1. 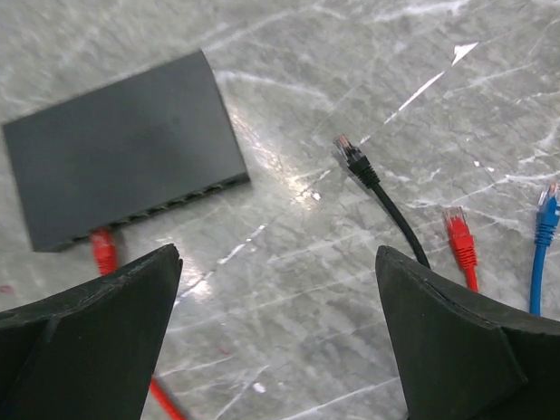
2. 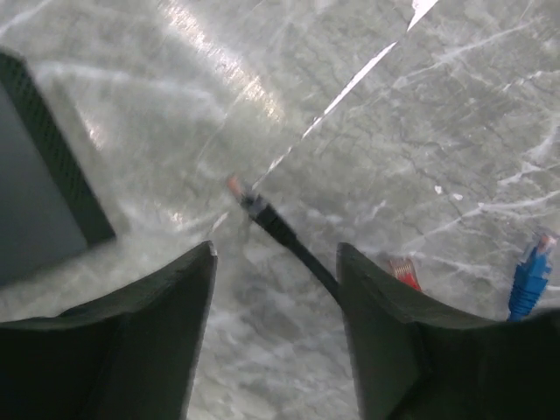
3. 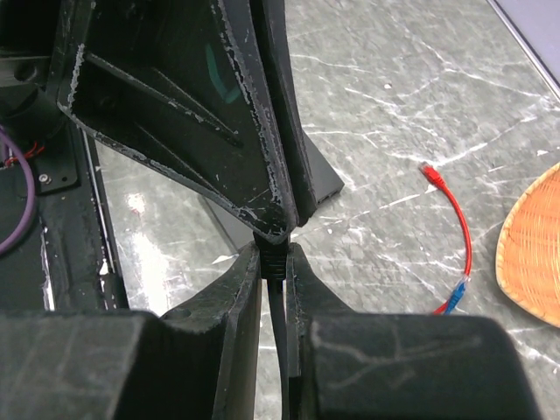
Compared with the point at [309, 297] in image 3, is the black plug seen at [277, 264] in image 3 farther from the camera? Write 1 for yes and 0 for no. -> 1
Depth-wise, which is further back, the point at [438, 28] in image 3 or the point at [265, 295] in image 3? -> The point at [438, 28] in image 3
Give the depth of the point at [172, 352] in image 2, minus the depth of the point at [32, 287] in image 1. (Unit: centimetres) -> -17.6 cm
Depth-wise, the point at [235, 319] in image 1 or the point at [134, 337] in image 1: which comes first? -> The point at [134, 337] in image 1
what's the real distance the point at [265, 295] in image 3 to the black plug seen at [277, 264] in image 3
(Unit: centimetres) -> Approximately 28.0 cm
